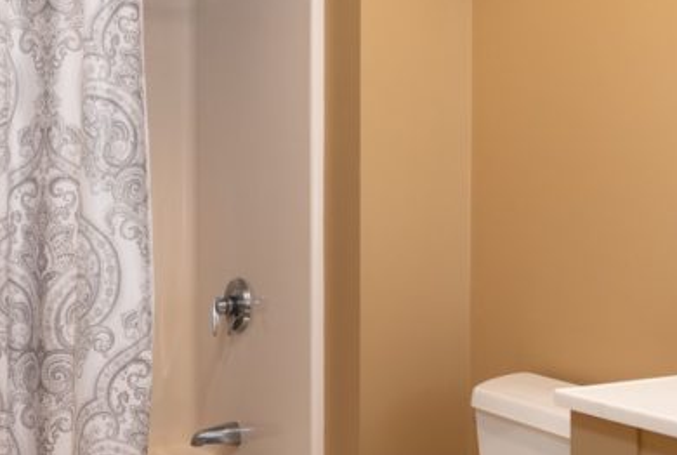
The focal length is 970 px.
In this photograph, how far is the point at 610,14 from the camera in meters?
1.97

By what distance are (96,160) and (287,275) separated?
0.63 m

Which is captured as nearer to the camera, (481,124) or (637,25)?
(637,25)

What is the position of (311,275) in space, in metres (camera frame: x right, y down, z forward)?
(-0.06, 0.12, 2.35)

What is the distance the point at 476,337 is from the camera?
2388 mm

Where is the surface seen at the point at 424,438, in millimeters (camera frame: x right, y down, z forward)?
(206, 506, 2315)

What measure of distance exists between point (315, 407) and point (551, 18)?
41.7 inches

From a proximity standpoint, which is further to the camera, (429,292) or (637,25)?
(429,292)

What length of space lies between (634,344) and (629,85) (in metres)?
0.52

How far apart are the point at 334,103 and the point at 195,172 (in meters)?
0.90

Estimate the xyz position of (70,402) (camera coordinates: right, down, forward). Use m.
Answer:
(-0.53, 0.35, 1.99)

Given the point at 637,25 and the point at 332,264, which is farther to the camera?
the point at 332,264

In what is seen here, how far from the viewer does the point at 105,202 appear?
6.64 ft

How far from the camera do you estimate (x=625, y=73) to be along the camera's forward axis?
193cm

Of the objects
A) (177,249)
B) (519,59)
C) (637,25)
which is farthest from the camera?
(177,249)

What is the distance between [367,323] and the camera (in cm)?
223

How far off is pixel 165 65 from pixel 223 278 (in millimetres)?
705

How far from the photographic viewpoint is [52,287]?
198 centimetres

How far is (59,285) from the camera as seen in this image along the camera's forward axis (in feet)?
6.50

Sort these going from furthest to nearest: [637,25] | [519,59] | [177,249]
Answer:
1. [177,249]
2. [519,59]
3. [637,25]

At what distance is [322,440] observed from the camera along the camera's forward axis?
2355mm

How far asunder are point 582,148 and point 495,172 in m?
0.31

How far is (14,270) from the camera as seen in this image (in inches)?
77.0
